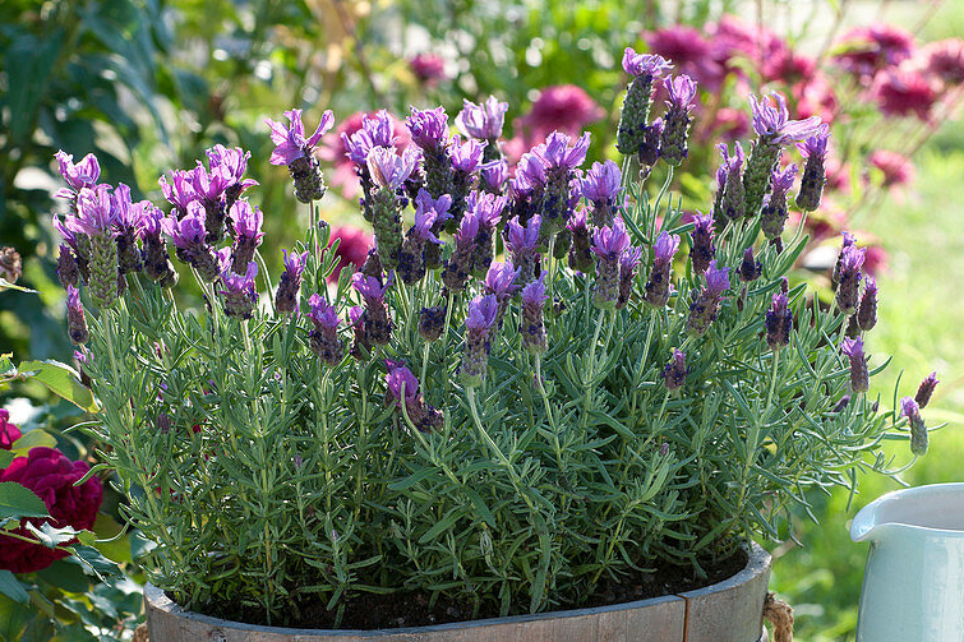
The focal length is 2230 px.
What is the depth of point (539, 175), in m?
1.275
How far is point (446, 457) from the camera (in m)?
1.231
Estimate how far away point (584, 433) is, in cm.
126.1
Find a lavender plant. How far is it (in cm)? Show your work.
Location: (469, 370)
Edge pixels: (92, 387), (862, 347)
Size in pixels = √((862 − 92)² + (387 − 347)²) = 771 px
True size ≈ 44.4 cm
Depth = focal length × true size ÷ size in pixels = 2230 × 44.4 ÷ 771 = 128.4 cm
